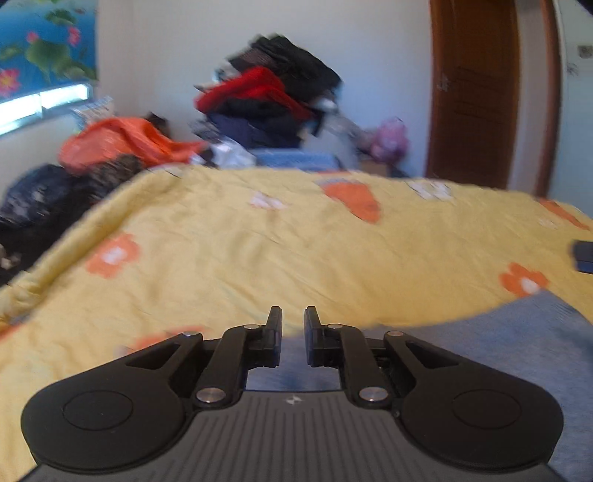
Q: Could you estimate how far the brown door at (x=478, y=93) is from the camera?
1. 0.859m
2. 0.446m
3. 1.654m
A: 3
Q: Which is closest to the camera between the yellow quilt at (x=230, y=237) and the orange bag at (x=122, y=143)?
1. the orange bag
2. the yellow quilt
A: 2
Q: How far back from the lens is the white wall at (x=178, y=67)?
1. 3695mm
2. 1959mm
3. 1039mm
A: 2
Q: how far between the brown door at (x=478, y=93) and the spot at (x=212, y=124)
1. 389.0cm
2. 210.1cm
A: 2
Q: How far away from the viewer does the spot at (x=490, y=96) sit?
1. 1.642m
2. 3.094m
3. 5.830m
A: 1
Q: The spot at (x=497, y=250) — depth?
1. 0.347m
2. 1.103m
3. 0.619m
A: 1
